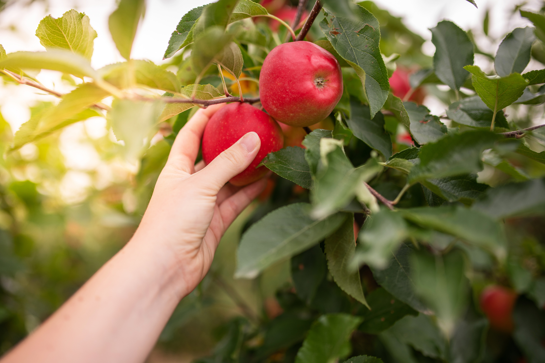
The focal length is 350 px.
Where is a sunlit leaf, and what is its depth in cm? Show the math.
Position in the image: (360, 50)
Edge pixels: (341, 15), (383, 104)
Span in pixels = sqrt((383 - 341)^2 + (104 - 15)^2) = 98 px
True span ≈ 7.7 cm
Distance from the camera = focal length * true span / span in pixels = 350 * 7.7 / 98 = 27.5 cm
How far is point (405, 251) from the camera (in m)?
0.259
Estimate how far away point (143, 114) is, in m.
0.202
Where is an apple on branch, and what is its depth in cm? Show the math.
Position in the image: (235, 130)
Edge pixels: (208, 123), (277, 150)
Span in pixels = sqrt((277 - 208)^2 + (150 - 123)^2) = 74 px
True span ≈ 6.7 cm
Distance from the camera = focal length * true span / span in pixels = 350 * 6.7 / 74 = 31.7 cm
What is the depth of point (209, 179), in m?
0.293
